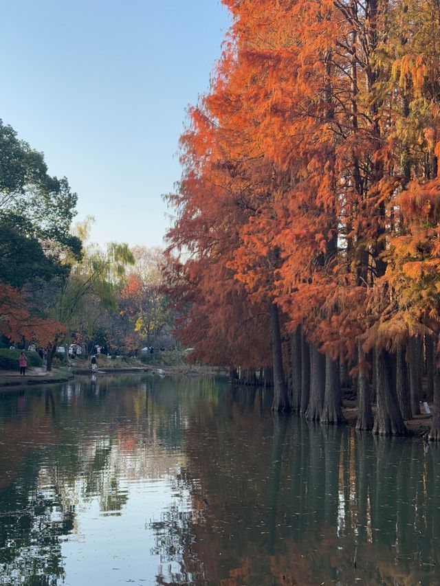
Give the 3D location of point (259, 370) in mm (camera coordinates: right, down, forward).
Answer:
(2768, 5439, 53250)

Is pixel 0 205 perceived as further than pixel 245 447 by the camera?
Yes

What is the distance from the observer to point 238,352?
34250 mm

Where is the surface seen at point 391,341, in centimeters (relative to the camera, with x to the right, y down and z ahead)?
(442, 124, 1961)

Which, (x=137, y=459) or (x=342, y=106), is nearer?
(x=137, y=459)

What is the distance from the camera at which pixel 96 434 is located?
20.7 metres

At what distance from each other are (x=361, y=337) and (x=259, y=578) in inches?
450

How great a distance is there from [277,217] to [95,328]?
50.2m

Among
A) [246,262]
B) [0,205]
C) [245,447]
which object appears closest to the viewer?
[245,447]

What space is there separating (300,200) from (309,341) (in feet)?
15.4

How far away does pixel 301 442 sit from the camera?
19750mm

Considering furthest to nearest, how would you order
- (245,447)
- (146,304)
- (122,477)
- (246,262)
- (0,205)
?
(146,304)
(0,205)
(246,262)
(245,447)
(122,477)

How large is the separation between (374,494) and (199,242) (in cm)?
1863

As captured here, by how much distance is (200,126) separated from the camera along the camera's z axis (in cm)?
2806

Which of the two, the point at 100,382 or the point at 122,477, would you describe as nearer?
the point at 122,477

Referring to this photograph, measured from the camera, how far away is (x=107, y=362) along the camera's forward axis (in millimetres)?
70375

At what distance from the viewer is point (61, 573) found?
8117mm

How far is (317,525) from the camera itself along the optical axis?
10.4 metres

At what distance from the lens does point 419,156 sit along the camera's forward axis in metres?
18.9

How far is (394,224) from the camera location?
1958 cm

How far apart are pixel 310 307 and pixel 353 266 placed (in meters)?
1.62

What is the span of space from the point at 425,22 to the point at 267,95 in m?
5.96

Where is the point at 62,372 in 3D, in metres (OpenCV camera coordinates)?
(-11.07, 5.57, 53.59)
